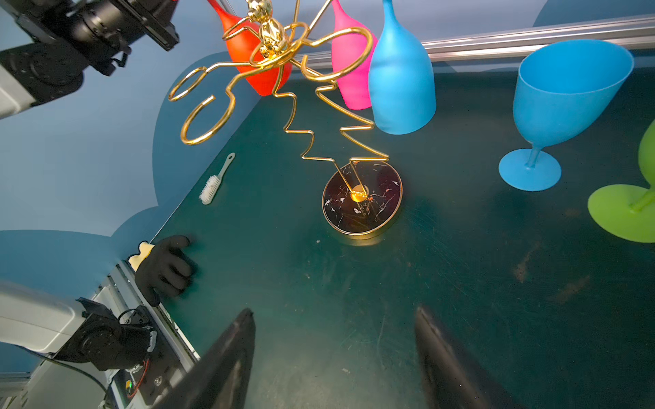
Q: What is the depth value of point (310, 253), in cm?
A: 43.4 centimetres
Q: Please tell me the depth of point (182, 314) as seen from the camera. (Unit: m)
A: 0.480 metres
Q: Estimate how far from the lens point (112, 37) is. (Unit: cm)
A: 33.1 centimetres
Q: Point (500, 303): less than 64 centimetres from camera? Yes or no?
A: Yes
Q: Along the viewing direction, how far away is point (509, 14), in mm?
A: 417 millimetres
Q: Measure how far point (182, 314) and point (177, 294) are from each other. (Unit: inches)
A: 1.7 inches
